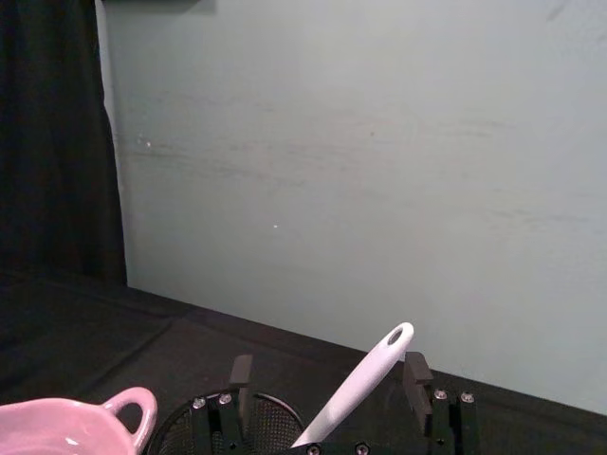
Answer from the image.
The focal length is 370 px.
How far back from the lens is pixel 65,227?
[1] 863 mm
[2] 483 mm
[1] 863 mm

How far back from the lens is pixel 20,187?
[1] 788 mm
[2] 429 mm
[1] 788 mm

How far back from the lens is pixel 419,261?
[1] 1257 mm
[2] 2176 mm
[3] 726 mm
[3] 726 mm

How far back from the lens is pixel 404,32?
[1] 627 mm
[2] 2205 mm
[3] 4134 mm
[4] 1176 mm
[1] 627 mm

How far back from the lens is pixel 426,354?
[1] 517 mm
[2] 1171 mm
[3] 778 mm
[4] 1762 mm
[3] 778 mm

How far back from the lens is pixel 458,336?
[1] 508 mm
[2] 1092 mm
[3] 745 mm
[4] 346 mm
[3] 745 mm

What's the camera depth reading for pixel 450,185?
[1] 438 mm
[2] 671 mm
[2] 671 mm

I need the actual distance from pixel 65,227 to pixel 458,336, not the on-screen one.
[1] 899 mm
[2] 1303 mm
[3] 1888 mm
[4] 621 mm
[1] 899 mm

